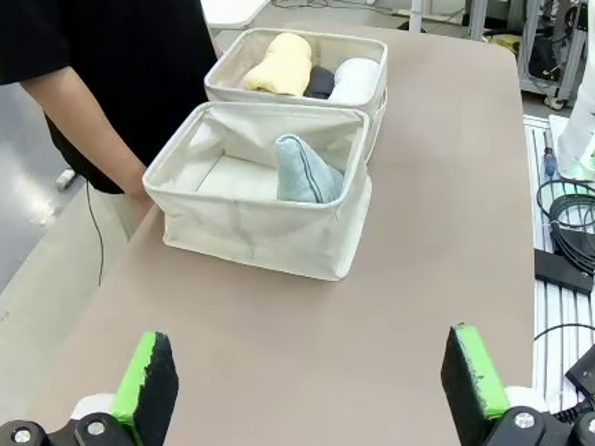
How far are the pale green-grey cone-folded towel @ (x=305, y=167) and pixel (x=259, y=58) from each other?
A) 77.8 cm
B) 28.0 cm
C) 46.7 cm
C)
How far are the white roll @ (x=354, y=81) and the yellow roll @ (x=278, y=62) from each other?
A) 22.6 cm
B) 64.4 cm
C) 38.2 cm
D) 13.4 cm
D)
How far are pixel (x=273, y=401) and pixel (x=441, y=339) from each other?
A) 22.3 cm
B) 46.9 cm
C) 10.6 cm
A)
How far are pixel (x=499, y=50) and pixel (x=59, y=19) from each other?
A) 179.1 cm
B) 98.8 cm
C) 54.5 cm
B)
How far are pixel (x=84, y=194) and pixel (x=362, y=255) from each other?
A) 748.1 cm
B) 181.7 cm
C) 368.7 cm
B)
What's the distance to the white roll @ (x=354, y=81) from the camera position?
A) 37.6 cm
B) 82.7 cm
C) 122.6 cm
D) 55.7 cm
B)
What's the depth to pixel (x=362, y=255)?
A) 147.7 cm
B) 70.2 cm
B)
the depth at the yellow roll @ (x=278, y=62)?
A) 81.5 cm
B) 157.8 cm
A)
